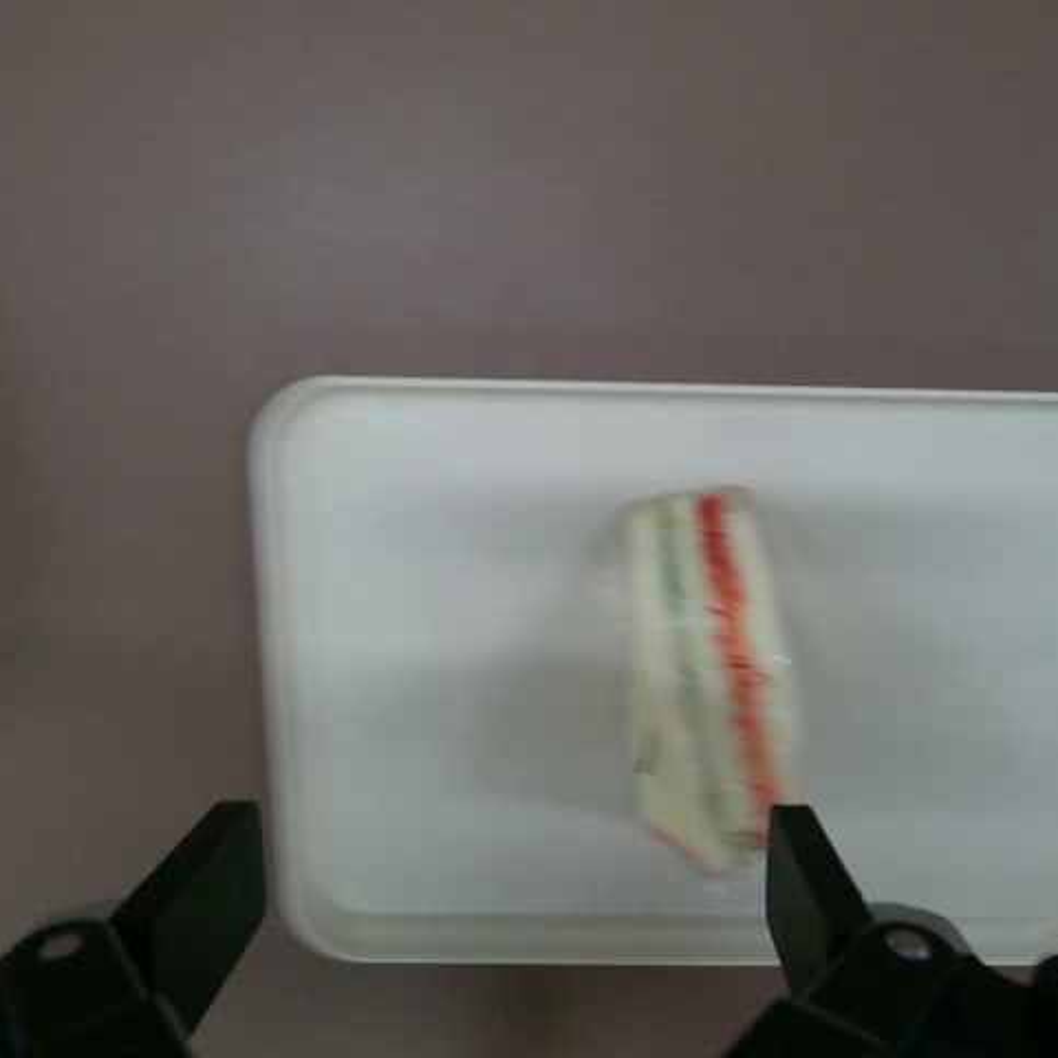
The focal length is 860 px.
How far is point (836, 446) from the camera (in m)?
0.353
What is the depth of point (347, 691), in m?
0.374
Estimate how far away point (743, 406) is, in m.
0.349
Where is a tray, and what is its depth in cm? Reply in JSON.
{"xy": [426, 662], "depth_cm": 37.2}
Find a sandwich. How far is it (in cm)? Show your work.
Location: (704, 679)
Opposite edges: (699, 491), (725, 874)
Size in pixels = √((725 - 699)² + (874 - 491)²) = 384 px
Actual size ≈ 14.7 cm
Depth = focal length × actual size / size in pixels = 860 × 14.7 / 384 = 32.9 cm
